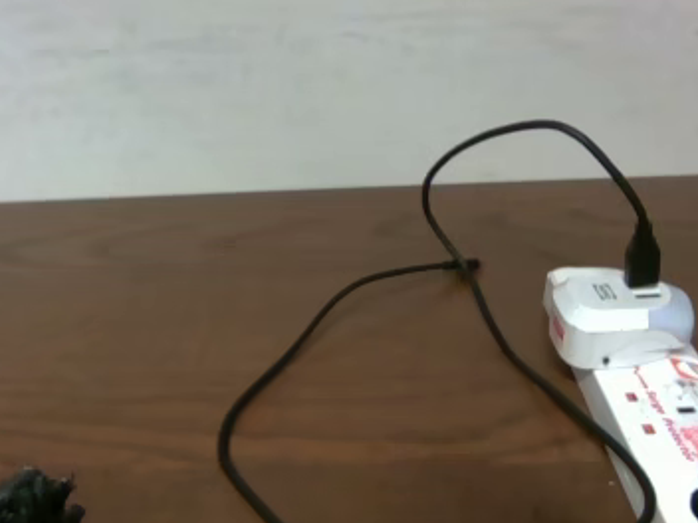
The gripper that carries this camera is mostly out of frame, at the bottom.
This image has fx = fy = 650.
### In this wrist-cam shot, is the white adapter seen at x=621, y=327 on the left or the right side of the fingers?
right

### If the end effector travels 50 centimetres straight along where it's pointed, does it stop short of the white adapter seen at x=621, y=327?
nope

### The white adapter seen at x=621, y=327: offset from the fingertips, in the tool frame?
right: 13.2 centimetres; down: 8.7 centimetres; forward: 21.3 centimetres

